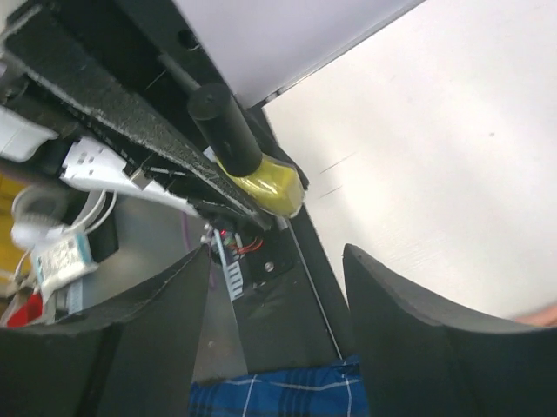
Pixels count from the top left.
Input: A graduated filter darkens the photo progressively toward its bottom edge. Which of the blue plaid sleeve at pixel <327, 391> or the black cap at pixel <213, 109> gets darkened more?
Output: The blue plaid sleeve.
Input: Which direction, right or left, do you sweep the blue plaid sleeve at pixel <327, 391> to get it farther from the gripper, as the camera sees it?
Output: Right.
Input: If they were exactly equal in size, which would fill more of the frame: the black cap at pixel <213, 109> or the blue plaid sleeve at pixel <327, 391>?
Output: The black cap.
